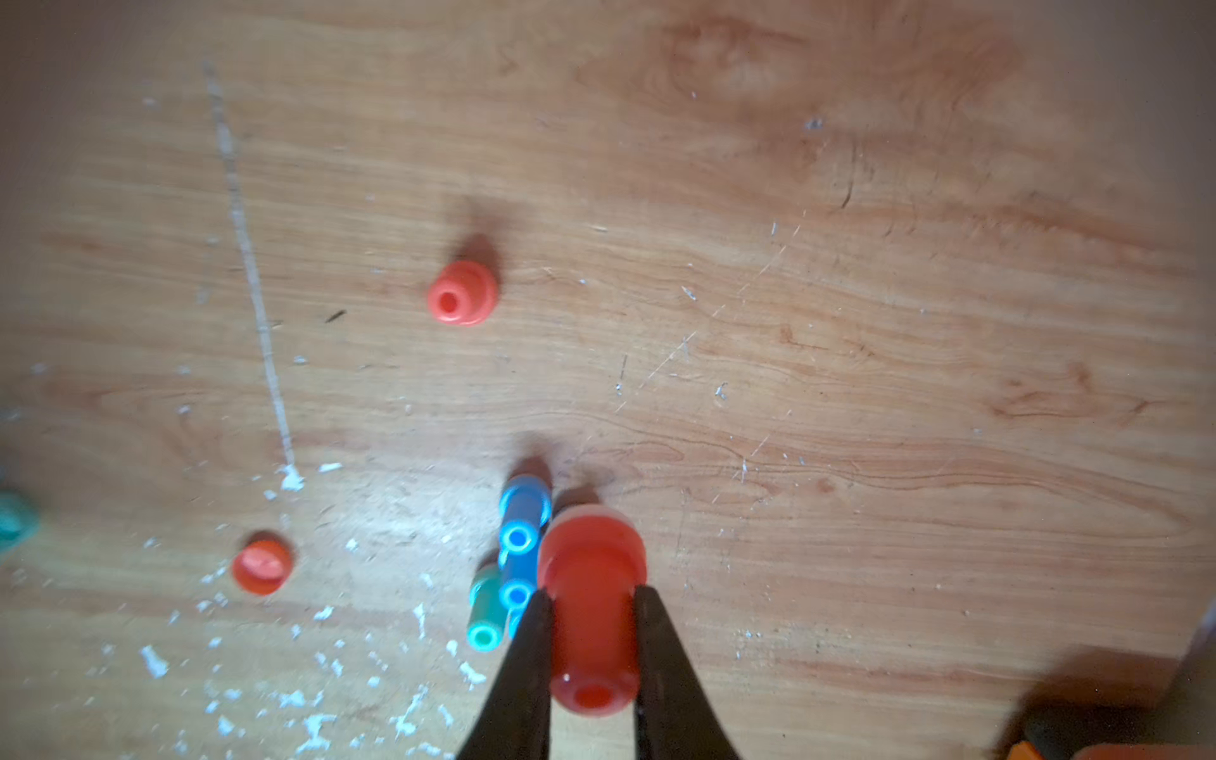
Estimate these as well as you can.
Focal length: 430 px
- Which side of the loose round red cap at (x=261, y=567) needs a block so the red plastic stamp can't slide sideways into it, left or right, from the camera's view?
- right
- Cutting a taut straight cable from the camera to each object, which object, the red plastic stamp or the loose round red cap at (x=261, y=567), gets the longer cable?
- the loose round red cap
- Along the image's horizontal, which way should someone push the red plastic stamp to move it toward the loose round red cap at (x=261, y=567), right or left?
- left
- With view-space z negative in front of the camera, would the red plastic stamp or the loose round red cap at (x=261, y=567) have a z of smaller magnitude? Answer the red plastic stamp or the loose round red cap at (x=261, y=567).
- the red plastic stamp
